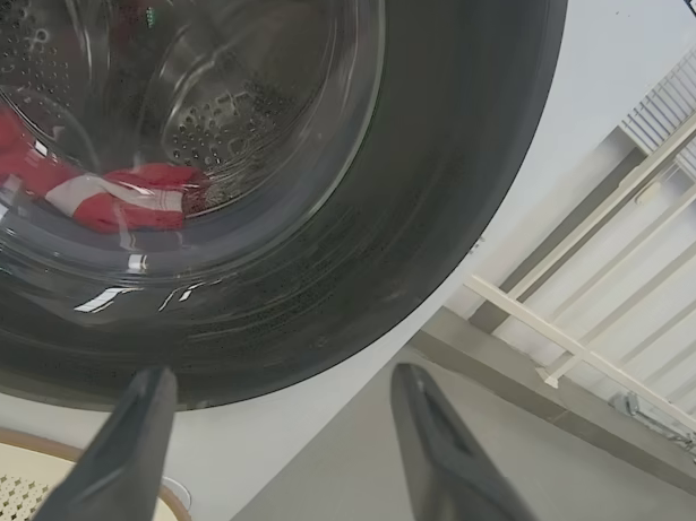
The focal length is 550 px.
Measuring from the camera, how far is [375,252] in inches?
15.35

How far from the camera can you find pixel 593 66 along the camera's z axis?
0.403 meters

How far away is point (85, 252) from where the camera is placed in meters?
0.403

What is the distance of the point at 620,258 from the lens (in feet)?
5.896

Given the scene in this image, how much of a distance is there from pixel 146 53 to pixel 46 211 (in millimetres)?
141

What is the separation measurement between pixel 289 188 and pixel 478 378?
1.469m

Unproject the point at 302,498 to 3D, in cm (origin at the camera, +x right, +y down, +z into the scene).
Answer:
(-7.0, 37.7, 82.8)

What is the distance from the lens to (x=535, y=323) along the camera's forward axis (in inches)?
75.44

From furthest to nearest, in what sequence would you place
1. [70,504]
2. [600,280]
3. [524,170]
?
[600,280], [524,170], [70,504]

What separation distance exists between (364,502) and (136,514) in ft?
3.061

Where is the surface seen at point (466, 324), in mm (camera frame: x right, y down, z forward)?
(399, 226, 1919)

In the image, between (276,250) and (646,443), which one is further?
(646,443)

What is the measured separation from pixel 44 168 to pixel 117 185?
56 mm

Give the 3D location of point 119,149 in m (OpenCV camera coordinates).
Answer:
(-0.183, -0.089, 0.437)

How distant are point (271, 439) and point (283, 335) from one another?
16.7cm

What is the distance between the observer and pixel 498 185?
1.217ft

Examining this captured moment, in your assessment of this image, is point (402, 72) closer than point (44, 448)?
Yes

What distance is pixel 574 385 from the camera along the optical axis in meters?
2.119

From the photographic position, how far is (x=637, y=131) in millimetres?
1586

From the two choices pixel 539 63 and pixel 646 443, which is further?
pixel 646 443

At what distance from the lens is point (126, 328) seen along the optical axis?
15.36 inches

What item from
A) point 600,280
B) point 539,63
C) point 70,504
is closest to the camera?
point 70,504

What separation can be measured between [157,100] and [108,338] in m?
0.187
